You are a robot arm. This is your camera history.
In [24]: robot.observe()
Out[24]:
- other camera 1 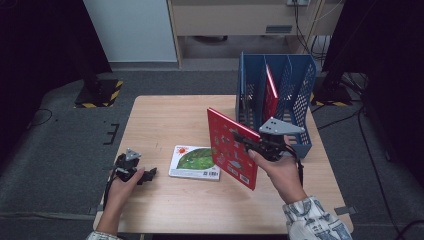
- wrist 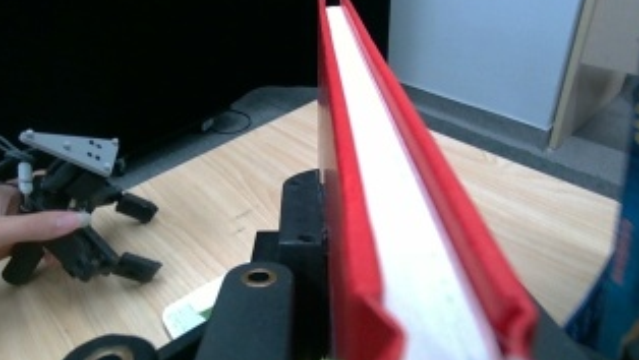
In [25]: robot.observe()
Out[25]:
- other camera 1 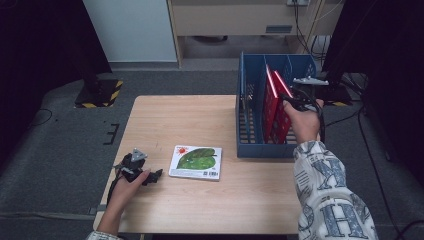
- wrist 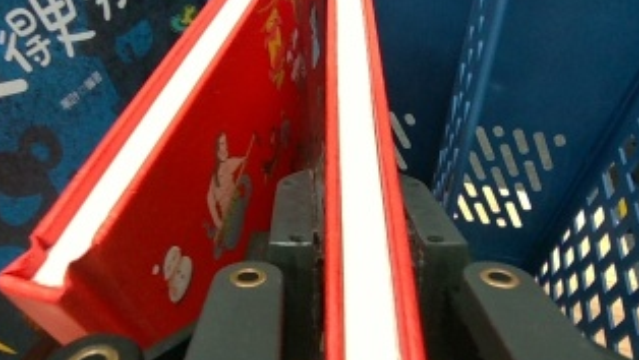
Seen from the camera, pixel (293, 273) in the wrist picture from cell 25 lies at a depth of 8 centimeters.
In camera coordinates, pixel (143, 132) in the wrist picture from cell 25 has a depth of 7 centimeters.
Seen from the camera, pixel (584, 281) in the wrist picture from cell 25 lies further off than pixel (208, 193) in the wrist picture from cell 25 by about 14 centimeters.
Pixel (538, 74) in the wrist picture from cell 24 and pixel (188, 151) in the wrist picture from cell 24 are 133 centimeters apart.
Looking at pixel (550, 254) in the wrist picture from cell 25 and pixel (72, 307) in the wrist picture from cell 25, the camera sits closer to pixel (72, 307) in the wrist picture from cell 25.
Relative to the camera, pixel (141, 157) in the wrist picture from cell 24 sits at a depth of 178 centimeters.
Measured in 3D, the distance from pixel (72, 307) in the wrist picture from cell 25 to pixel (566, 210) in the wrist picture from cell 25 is 28 centimeters.
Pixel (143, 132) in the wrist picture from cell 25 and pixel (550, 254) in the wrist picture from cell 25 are 28 centimeters apart.
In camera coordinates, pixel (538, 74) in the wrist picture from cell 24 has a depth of 150 centimeters.
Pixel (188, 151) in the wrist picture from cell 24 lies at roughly 180 centimeters from the camera.
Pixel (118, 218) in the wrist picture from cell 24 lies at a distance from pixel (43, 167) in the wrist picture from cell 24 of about 14 centimeters.
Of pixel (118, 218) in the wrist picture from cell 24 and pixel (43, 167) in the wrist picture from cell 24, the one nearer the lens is pixel (43, 167) in the wrist picture from cell 24.
